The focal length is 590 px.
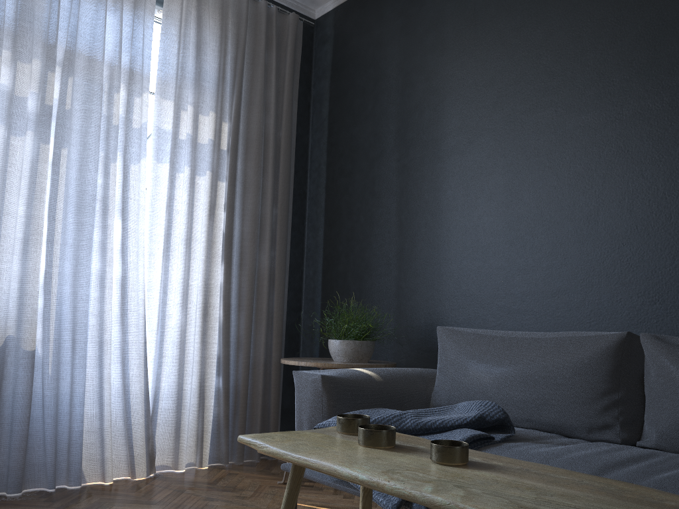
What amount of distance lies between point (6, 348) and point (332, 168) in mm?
2132

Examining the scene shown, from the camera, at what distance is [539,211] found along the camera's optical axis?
2.66m

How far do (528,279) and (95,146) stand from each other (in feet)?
7.09

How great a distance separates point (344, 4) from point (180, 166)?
167cm

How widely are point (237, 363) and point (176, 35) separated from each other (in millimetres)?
1875

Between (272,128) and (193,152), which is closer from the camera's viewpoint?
(193,152)

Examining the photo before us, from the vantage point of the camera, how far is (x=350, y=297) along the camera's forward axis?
11.7 feet

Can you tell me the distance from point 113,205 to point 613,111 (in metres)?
2.33

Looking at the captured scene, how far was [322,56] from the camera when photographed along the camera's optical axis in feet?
13.3

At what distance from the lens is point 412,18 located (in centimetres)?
341

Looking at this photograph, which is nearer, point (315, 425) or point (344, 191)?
point (315, 425)

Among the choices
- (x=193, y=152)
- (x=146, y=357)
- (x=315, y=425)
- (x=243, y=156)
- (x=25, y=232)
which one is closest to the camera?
(x=315, y=425)

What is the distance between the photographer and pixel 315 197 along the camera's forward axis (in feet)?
12.9

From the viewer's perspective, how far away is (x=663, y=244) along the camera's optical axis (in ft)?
7.36

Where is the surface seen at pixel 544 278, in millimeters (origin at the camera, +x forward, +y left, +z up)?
(2605, -909, -63)

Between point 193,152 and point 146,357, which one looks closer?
point 146,357

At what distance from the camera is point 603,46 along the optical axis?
2508mm

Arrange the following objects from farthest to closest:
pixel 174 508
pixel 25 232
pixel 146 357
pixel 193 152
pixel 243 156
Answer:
1. pixel 243 156
2. pixel 193 152
3. pixel 146 357
4. pixel 25 232
5. pixel 174 508

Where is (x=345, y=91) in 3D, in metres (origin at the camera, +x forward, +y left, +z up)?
(3.82, -0.04, 1.12)

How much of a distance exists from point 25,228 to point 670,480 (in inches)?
105

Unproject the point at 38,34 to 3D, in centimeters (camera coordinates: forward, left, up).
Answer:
(280, 144, 109)

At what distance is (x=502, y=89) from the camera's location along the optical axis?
288 centimetres

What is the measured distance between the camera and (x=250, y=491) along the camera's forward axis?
2747 mm
